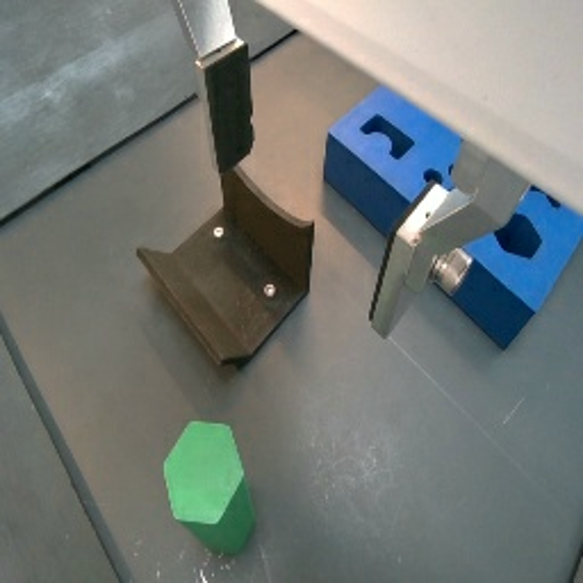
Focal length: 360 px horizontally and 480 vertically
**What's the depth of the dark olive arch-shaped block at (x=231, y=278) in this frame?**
342 millimetres

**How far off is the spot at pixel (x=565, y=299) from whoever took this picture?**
341 millimetres

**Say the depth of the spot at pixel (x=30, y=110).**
386 millimetres

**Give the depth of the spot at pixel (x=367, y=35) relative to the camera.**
78 millimetres

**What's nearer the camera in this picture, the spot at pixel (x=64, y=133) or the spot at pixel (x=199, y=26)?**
The spot at pixel (x=199, y=26)

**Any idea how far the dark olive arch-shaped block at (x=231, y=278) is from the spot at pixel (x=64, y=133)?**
243 millimetres

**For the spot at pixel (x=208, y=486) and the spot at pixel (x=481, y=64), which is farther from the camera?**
The spot at pixel (x=208, y=486)

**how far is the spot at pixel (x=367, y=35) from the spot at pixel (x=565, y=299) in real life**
369 millimetres

